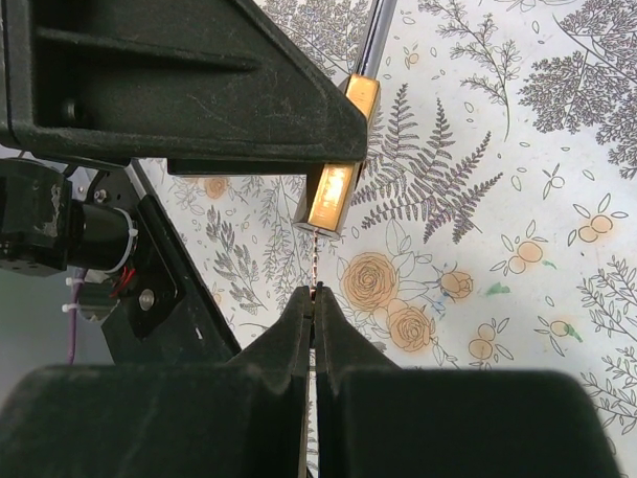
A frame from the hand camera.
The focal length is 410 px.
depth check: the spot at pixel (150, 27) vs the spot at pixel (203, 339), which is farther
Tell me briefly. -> Probably the spot at pixel (203, 339).
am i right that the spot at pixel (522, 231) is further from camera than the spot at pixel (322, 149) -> Yes
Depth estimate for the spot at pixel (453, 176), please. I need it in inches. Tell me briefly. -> About 10.2 in from the camera.
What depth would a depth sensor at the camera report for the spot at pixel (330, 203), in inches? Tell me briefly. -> Maybe 4.5 in.
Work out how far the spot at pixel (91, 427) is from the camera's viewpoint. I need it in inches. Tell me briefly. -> Maybe 1.2 in.
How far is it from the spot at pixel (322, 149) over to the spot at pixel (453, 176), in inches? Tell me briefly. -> Around 6.7 in, point to point.
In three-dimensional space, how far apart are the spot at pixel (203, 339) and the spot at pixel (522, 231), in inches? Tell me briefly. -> ~10.1 in
